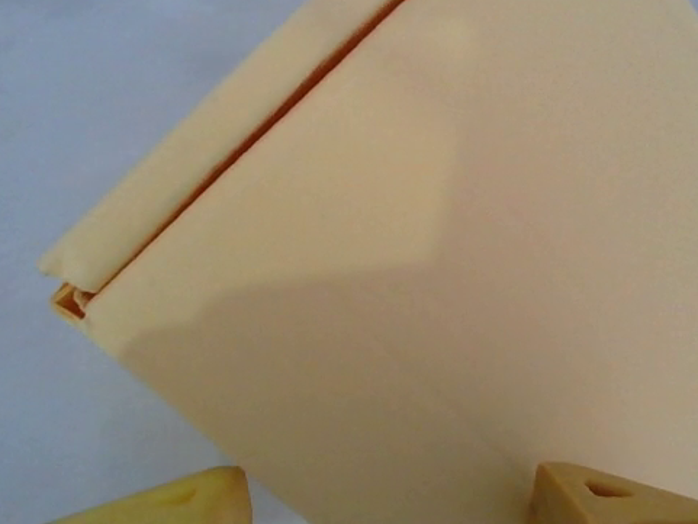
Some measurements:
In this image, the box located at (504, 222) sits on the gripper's right.
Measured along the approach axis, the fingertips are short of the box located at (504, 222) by 1.5 centimeters.
